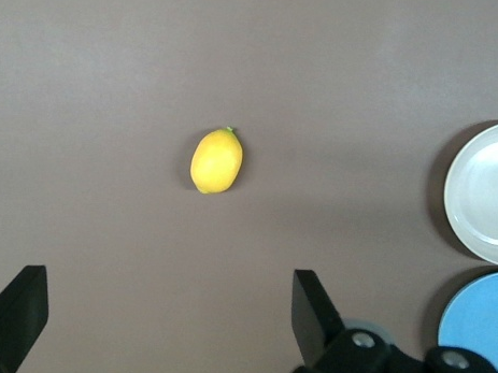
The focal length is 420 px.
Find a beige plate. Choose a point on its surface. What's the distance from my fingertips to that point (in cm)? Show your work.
Where the fingertips would meet: at (170, 290), depth ≈ 16.4 cm
Beige plate: at (495, 194), depth ≈ 55.4 cm
Ahead = object depth - fingertip depth = 55.4 - 16.4 = 39.0 cm
Right of the fingertips ≈ 41.1 cm
Down from the fingertips ≈ 2.0 cm
Total distance = √(ahead² + right² + down²) = √(39.0² + 41.1² + 2.0²) = 56.7 cm
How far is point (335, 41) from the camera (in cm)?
56.7
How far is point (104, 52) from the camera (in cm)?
58.3
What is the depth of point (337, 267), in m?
0.58
